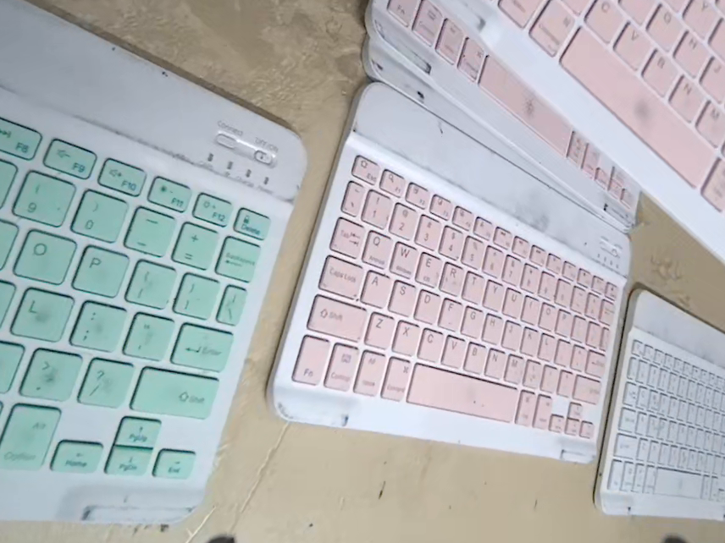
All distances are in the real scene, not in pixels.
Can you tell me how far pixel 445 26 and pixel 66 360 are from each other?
0.202 metres

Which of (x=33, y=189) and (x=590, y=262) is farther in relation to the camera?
(x=590, y=262)

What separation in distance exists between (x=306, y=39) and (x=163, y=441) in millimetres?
157

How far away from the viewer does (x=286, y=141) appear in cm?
23.9

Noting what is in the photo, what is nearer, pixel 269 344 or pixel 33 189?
pixel 33 189

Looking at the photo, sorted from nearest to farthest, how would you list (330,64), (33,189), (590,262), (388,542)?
(33,189)
(330,64)
(388,542)
(590,262)

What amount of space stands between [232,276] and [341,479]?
10.6 cm

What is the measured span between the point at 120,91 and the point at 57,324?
0.076 meters

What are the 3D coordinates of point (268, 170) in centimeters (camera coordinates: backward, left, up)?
(-23.7, 3.6, 4.0)

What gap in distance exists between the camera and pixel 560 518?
368 mm

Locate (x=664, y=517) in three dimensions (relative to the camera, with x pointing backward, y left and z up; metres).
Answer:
(-0.435, -0.239, -0.180)

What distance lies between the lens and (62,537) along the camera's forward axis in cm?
22.3

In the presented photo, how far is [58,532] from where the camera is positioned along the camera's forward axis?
0.731ft

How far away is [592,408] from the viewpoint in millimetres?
369

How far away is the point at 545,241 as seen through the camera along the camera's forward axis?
0.328 metres

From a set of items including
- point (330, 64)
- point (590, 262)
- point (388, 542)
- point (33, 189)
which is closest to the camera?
point (33, 189)

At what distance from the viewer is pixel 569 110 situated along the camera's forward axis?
7.86 inches

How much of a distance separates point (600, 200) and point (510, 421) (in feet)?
0.467

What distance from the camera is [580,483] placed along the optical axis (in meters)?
0.377

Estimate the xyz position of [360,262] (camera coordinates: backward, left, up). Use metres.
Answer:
(-0.265, -0.001, 0.005)

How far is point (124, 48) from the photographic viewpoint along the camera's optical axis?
20.7 cm

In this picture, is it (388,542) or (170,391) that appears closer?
(170,391)

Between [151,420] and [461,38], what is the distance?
20.6 centimetres
